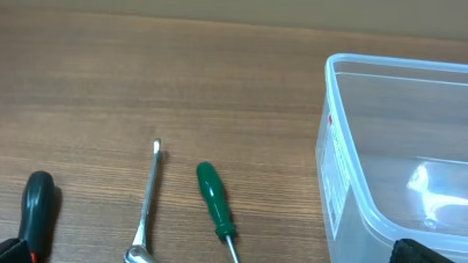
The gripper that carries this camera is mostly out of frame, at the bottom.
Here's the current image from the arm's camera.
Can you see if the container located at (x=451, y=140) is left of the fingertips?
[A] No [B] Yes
[A] No
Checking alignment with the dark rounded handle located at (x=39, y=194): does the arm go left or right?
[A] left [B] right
[A] left
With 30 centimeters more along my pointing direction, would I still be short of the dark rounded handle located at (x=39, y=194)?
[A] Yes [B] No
[B] No
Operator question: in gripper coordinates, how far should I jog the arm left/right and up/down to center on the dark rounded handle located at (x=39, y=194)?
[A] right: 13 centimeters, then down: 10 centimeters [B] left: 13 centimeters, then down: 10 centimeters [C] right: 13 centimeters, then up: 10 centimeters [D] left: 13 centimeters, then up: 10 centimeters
[B] left: 13 centimeters, then down: 10 centimeters
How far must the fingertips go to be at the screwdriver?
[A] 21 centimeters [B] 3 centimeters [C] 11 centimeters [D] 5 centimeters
[A] 21 centimeters
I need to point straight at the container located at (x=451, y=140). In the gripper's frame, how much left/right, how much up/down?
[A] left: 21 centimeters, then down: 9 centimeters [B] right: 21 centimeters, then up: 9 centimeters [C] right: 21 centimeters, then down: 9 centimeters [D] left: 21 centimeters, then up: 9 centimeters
[C] right: 21 centimeters, then down: 9 centimeters
